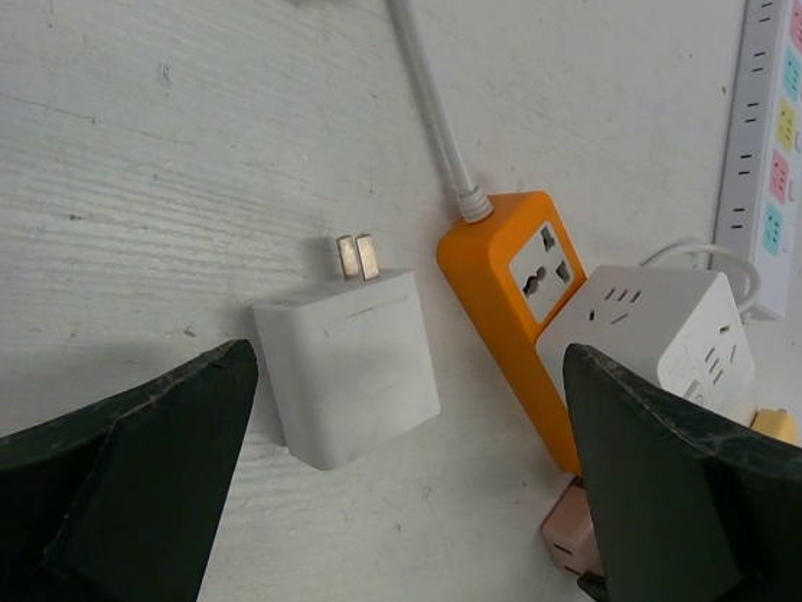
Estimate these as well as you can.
(1) From the tips of the fingers, how far forward along the approach axis is the pink plug in centimetres?
Solution: 0.8
(2) I need the approach-axis distance from the fingertips to the white cube socket. Measure in centimetres.
Solution: 4.2
(3) The white cube socket on the left side of the tool?
Solution: no
(4) Give me the side offset to the orange block, measured from the fingertips. Measure in centimetres.
Solution: right: 4.5
(5) Is 7 centimetres more than the distance from the fingertips to the white two-prong charger?
Solution: yes
